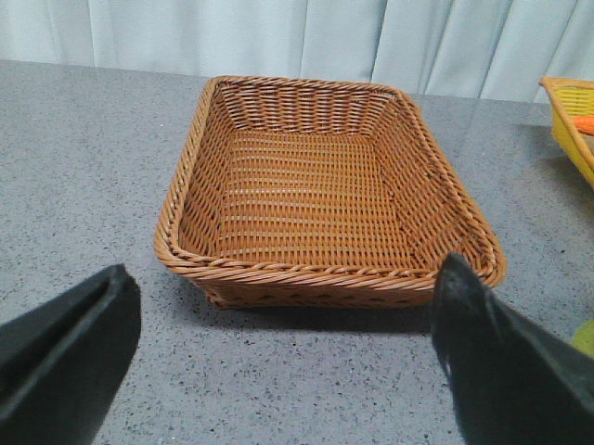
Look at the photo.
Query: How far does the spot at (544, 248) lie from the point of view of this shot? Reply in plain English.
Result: Looking through the camera, the spot at (544, 248) is about 44.0 cm away.
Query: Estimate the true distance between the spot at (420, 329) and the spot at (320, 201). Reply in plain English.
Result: The spot at (320, 201) lies at a distance from the spot at (420, 329) of about 16.0 cm.
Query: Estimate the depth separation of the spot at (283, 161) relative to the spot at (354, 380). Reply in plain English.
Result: Behind the spot at (354, 380), at a greater camera distance, sits the spot at (283, 161), by 20.4 cm.
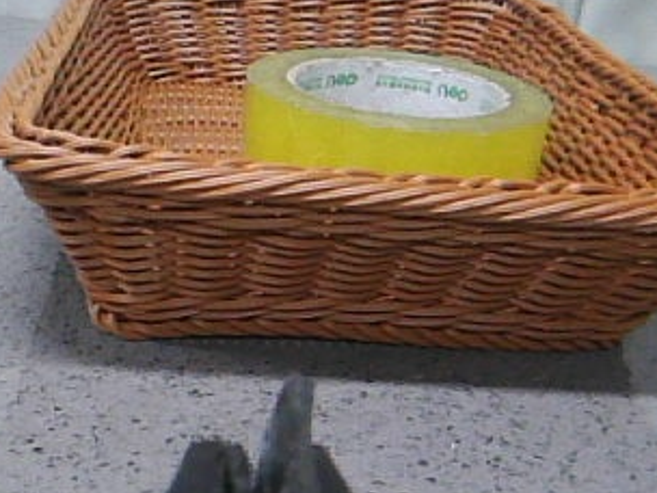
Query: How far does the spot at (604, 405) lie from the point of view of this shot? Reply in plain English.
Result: Looking through the camera, the spot at (604, 405) is about 32.0 cm away.
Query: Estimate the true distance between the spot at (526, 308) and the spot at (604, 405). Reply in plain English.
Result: The spot at (604, 405) lies at a distance from the spot at (526, 308) of about 3.6 cm.
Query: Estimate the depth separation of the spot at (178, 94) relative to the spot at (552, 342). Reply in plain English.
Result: Behind the spot at (552, 342), at a greater camera distance, sits the spot at (178, 94), by 21.4 cm.
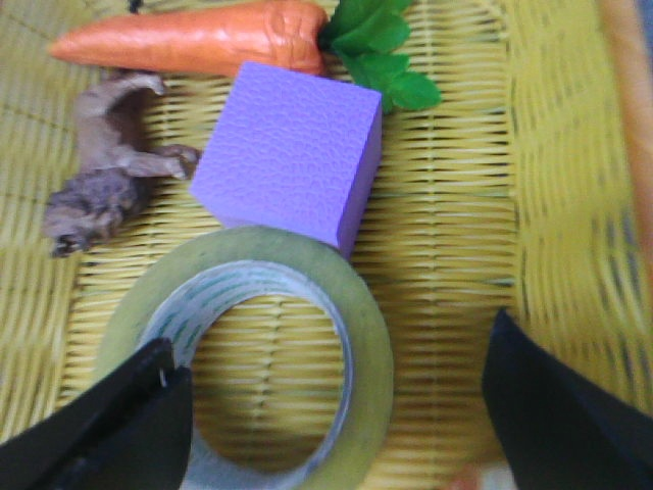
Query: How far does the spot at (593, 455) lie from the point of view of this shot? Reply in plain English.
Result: Looking through the camera, the spot at (593, 455) is about 7.2 cm away.
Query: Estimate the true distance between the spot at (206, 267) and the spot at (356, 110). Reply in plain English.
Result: The spot at (356, 110) lies at a distance from the spot at (206, 267) of about 8.5 cm.
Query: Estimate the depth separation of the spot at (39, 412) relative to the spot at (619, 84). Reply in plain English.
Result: Behind the spot at (619, 84), at a greater camera distance, sits the spot at (39, 412), by 6.0 cm.
